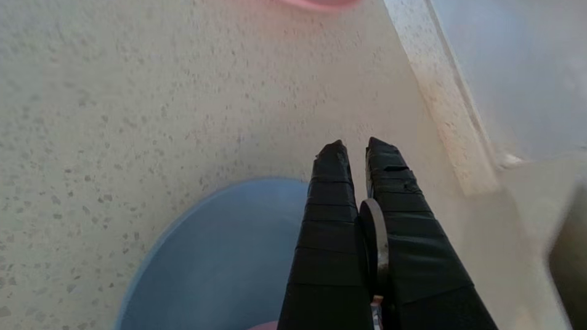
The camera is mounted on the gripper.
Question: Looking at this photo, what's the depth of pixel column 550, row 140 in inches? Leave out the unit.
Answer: 13.6

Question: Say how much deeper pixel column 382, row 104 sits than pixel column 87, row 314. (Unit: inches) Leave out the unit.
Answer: 6.4

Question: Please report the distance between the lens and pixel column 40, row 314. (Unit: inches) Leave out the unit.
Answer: 7.4

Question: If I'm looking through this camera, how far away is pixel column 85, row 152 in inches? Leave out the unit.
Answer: 8.3

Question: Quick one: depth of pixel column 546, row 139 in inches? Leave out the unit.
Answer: 13.7

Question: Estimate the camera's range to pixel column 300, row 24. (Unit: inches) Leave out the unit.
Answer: 12.4

